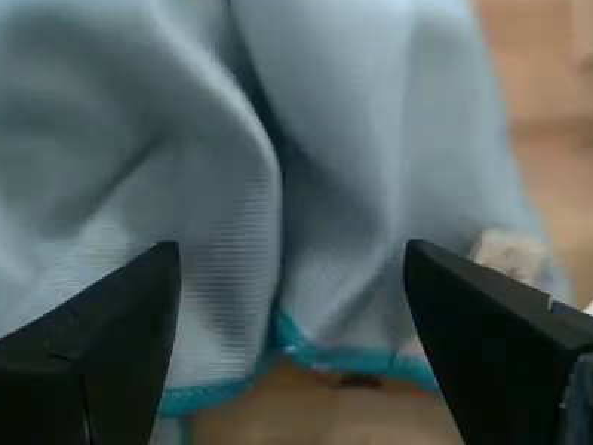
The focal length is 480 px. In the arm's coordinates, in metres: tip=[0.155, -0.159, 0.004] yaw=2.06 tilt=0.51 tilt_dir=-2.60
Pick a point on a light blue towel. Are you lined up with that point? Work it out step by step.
Light blue towel: pixel (141, 134)
Going straight down, the gripper lands at: (299, 261)
Error right in the image ≈ -0.036 m
Error up in the image ≈ 0.028 m
Image right, in the arm's axes = (cos(yaw), sin(yaw)) = (cos(2.06), sin(2.06)) = (-0.470, 0.883)
Image up, in the arm's axes = (-sin(yaw), cos(yaw)) = (-0.883, -0.470)
Move = error right × image right + error up × image up = -0.036 × (-0.470, 0.883) + 0.028 × (-0.883, -0.470) = (-0.008, -0.045) m
Target = tip + move = (0.155, -0.159) + (-0.008, -0.045) = (0.147, -0.204) m
Distance to move = √((-0.008)² + (-0.045)²) = 0.046 m
Lined up (within 0.02 m)? 0.046 ≥ 0.02, so no
